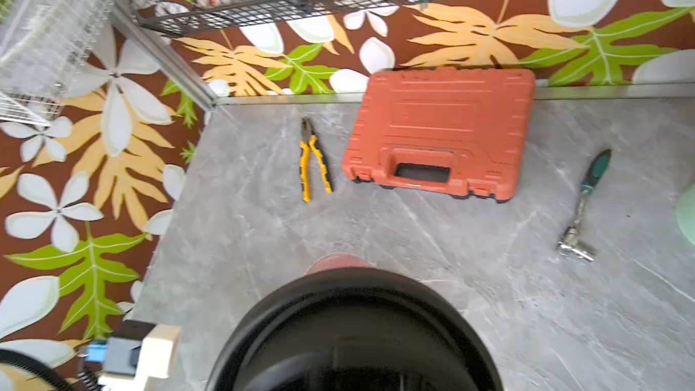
<question>The orange toolbox: how wide? A rough figure will do.</question>
<answer>Approximately 10 inches.</answer>
<question>Give the depth of the orange toolbox relative to the camera. A rough figure will do.</question>
<answer>Approximately 21 inches.</answer>
<question>How far is the green handle seen at (x=600, y=162) away from the orange toolbox seen at (x=441, y=126)? A rough figure will do.</question>
<answer>Approximately 8 inches.</answer>
